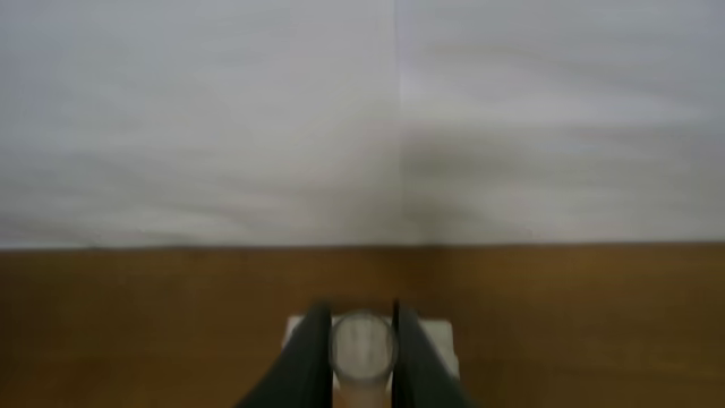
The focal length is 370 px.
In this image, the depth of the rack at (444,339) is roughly 37 cm.
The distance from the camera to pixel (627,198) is 46 cm.
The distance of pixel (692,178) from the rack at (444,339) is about 34 cm.
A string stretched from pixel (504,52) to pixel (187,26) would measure 27 cm.
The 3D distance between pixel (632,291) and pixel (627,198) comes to 12 cm.
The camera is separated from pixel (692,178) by 42 cm.
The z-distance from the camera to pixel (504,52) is 31 cm.
